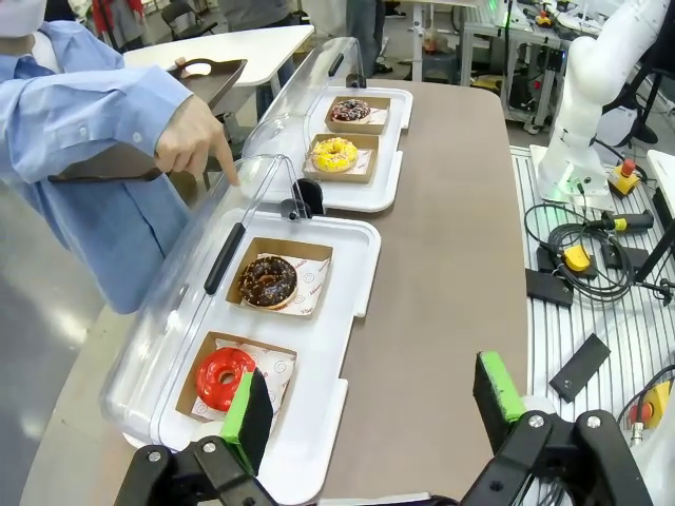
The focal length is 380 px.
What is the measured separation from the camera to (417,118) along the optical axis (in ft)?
3.04

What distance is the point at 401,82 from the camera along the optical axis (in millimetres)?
1047

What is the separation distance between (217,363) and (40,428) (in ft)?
5.05

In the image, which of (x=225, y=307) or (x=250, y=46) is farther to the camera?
(x=250, y=46)

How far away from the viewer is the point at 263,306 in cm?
56.6

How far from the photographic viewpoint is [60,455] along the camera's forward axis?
120.9 centimetres

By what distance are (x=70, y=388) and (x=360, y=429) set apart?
1.59 meters

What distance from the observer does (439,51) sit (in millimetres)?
2513

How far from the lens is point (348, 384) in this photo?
50.7 cm

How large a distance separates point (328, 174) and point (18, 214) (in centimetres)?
258.7

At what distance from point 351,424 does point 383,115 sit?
2.460ft

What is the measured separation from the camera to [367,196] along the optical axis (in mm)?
728

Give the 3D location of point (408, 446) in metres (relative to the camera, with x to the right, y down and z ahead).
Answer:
(0.104, 0.243, 0.454)

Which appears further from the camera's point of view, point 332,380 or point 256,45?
point 256,45

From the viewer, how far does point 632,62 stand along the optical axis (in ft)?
1.80

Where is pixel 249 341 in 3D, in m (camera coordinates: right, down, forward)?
(-0.113, 0.113, 0.524)

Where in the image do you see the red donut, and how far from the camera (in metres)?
(224, 377), 0.484 metres

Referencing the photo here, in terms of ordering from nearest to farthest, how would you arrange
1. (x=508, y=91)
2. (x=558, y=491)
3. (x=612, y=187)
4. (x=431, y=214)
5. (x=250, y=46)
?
(x=558, y=491)
(x=431, y=214)
(x=612, y=187)
(x=250, y=46)
(x=508, y=91)
